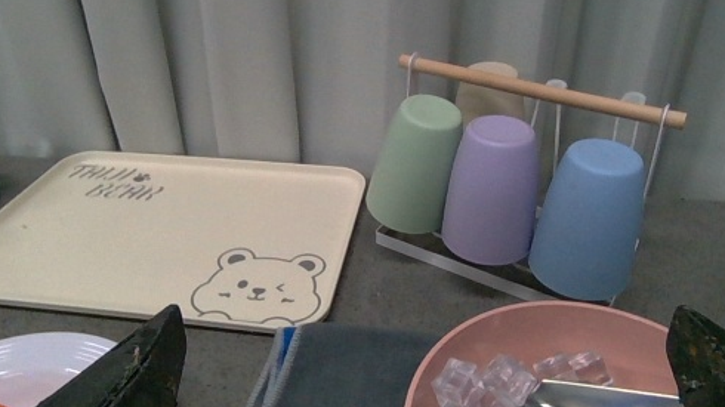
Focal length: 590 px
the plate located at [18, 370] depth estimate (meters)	0.43
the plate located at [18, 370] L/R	left
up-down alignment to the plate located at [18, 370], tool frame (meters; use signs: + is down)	+0.26
